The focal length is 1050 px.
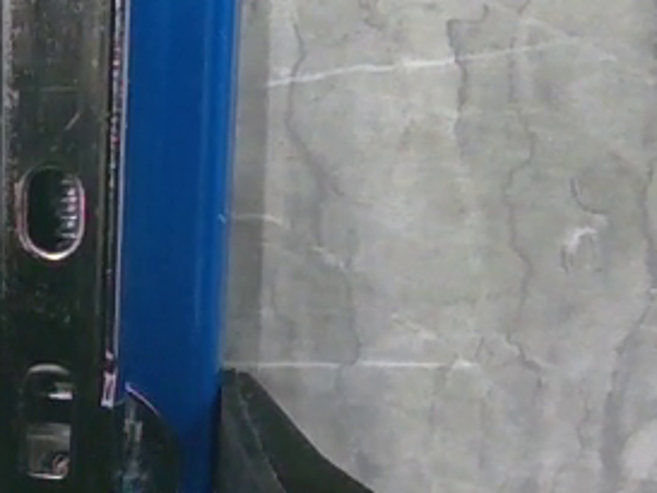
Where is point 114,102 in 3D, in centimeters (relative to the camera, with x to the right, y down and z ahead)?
(-2.2, -1.5, 10.6)

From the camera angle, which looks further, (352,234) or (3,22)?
(352,234)

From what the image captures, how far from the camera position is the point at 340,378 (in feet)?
0.50

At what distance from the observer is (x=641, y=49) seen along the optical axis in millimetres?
137

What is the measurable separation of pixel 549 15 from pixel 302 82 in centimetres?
3.1

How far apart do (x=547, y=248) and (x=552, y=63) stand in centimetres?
2.5

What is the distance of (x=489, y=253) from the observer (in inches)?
5.77

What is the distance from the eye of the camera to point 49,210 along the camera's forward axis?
0.352ft

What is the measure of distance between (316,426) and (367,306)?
2.1 centimetres

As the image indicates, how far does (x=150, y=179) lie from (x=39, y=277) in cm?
1.7

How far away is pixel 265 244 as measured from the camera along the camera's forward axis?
0.14 metres

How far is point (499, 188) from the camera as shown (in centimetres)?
14.3

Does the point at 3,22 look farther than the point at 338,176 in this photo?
No

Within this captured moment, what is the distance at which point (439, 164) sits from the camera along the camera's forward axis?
14.1cm

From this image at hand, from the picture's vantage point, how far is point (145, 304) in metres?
0.12

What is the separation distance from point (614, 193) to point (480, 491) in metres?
0.05

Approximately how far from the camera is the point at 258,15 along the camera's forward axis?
13.1 centimetres

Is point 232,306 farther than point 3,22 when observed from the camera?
Yes

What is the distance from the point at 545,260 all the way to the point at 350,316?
1.05 inches

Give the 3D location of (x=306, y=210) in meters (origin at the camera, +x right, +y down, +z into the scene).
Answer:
(-0.003, -0.005, 0.142)

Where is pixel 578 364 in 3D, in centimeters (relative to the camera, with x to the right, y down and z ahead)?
(3.4, 1.7, 15.5)
